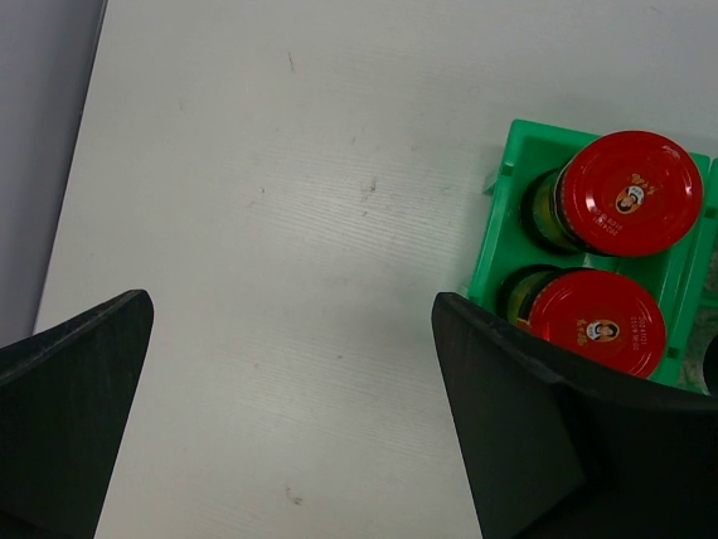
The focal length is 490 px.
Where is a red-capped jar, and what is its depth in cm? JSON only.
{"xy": [626, 198], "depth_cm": 25.1}
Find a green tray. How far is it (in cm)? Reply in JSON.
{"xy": [537, 149], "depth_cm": 32.2}
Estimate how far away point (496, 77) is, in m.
0.40
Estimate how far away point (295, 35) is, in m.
0.43
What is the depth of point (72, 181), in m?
0.47
